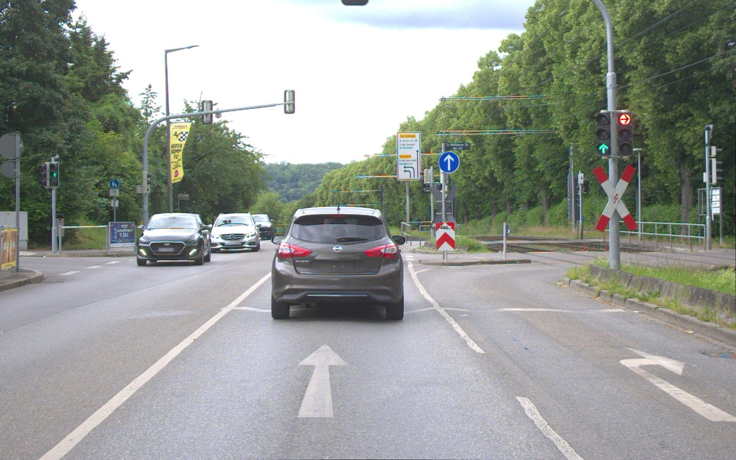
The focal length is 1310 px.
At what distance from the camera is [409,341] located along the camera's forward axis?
1500 cm

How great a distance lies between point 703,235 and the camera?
53.3 m

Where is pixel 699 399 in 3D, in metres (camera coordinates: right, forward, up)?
(2.67, 10.48, -1.38)

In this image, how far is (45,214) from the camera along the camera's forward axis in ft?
162

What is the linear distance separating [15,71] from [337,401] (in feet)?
135

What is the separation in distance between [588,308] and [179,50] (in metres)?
59.4

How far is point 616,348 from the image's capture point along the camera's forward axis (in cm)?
1425

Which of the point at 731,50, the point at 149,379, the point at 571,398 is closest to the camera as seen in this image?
the point at 571,398

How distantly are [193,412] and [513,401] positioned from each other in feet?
8.12

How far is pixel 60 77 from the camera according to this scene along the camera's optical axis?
49.4 metres

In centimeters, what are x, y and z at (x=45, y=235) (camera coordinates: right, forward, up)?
(-1212, 4978, -39)

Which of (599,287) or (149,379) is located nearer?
(149,379)

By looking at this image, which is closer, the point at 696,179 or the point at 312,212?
the point at 312,212

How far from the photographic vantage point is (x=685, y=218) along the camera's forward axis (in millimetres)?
55756

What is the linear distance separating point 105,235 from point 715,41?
26.4m

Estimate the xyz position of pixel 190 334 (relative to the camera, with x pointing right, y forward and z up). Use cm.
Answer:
(-208, 1562, -129)

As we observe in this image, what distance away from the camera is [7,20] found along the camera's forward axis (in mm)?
49889

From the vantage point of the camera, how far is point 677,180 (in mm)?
59116

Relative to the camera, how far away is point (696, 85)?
52.5 metres

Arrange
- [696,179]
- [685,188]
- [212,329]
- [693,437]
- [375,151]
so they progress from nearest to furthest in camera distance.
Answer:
1. [693,437]
2. [212,329]
3. [696,179]
4. [685,188]
5. [375,151]

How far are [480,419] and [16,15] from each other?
4289 cm

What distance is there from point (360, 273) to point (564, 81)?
61582mm

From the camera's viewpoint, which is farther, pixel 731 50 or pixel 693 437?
pixel 731 50
